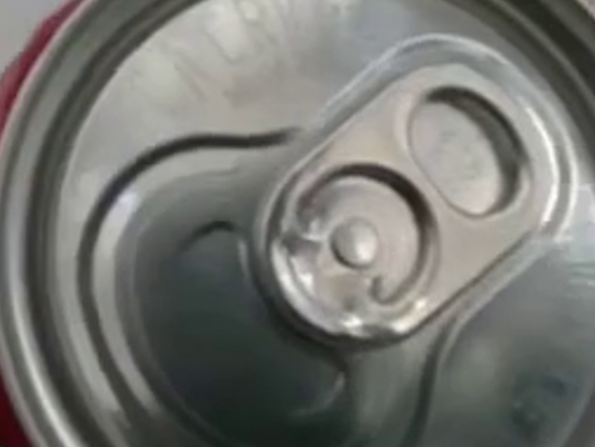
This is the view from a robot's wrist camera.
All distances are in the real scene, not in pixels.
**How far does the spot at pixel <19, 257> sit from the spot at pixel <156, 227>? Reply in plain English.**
The real-world distance between the spot at pixel <156, 227> and the spot at pixel <19, 257> is approximately 11 millimeters.

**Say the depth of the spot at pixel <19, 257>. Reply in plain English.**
Along the camera's viewing axis, the spot at pixel <19, 257> is 58 millimeters out.

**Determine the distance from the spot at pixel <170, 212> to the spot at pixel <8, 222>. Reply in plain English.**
Between the spot at pixel <170, 212> and the spot at pixel <8, 222>, the distance is 13 millimeters.

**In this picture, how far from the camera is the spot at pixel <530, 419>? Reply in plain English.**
The spot at pixel <530, 419> is at a depth of 66 millimeters.

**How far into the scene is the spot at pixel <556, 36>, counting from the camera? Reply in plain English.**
The spot at pixel <556, 36> appears at a camera distance of 70 millimeters.

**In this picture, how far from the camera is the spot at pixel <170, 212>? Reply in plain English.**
Looking through the camera, the spot at pixel <170, 212> is about 61 millimeters away.

